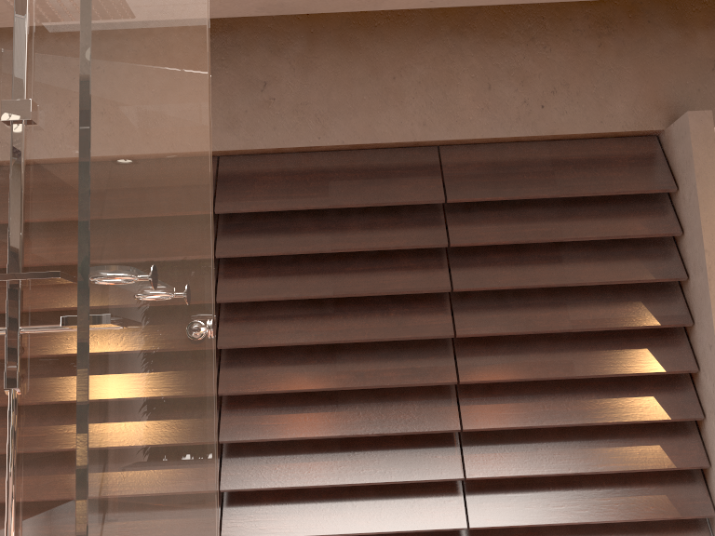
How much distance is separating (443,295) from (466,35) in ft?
3.84

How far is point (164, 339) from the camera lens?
1.39 metres

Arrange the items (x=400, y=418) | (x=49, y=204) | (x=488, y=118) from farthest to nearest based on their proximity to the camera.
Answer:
(x=488, y=118)
(x=400, y=418)
(x=49, y=204)

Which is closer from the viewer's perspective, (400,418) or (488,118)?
(400,418)

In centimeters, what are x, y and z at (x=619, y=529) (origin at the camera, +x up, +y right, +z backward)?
(-106, 106, -337)

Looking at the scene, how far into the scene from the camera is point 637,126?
3.60 metres

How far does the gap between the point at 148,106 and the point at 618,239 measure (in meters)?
2.67

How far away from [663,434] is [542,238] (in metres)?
0.94

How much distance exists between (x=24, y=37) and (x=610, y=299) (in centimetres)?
251

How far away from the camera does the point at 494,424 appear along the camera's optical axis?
3355mm

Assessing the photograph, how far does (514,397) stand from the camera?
3.43 m

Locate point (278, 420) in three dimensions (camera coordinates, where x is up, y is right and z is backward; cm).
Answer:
(-62, -32, -339)

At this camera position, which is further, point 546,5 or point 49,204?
point 546,5

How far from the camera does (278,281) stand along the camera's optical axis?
11.4ft

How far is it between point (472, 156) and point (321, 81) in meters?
0.75

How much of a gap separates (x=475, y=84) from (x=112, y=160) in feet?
8.96

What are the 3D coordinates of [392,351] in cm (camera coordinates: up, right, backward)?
(-35, 15, -347)

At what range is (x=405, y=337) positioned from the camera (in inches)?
134

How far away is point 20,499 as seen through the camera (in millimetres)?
1833

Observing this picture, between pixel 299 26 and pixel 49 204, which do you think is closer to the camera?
pixel 49 204

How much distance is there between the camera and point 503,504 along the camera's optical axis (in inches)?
132

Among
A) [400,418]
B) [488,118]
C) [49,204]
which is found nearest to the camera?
[49,204]

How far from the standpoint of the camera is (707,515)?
10.8 ft
